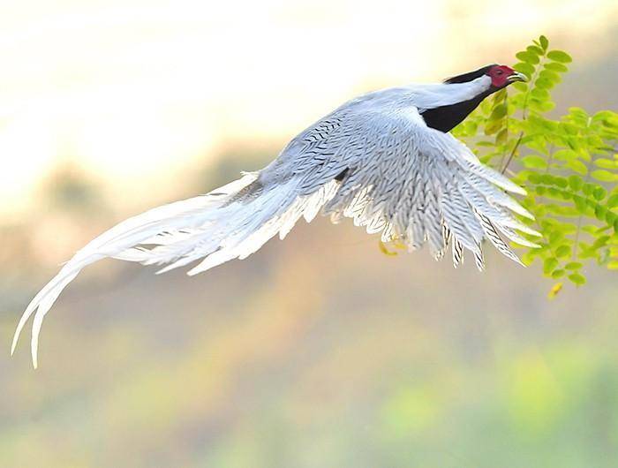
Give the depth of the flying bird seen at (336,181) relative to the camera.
Close to 2.72m.
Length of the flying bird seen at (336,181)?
Somewhere around 1.05m.
